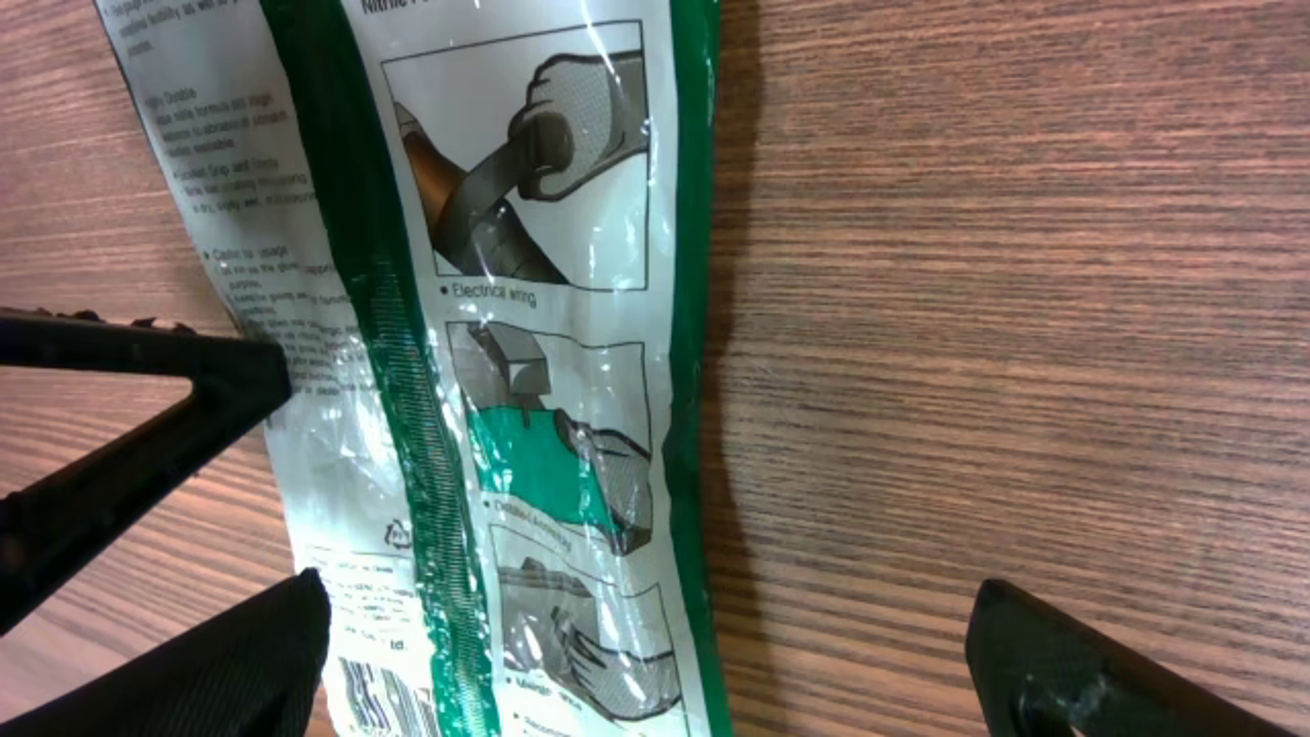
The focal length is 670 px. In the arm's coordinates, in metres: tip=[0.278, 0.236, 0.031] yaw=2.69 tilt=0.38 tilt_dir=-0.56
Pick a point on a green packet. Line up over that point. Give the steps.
Green packet: pixel (434, 154)
Where the gripper would land: (728, 469)
Gap right in the image: about -0.049 m
Gap up in the image: about 0.058 m
Image right, in the arm's axes = (cos(yaw), sin(yaw)) = (cos(2.69), sin(2.69)) = (-0.900, 0.436)
Image up, in the arm's axes = (-sin(yaw), cos(yaw)) = (-0.436, -0.900)
Move = gap right * image right + gap up * image up = -0.049 * (-0.900, 0.436) + 0.058 * (-0.436, -0.900) = (0.019, -0.074) m
Target = tip + move = (0.278, 0.236) + (0.019, -0.074) = (0.297, 0.162) m
Distance to move = sqrt(0.019^2 + (-0.074)^2) = 0.076 m
Lined up before moving (within 0.02 m)? 0.076 >= 0.02, so no
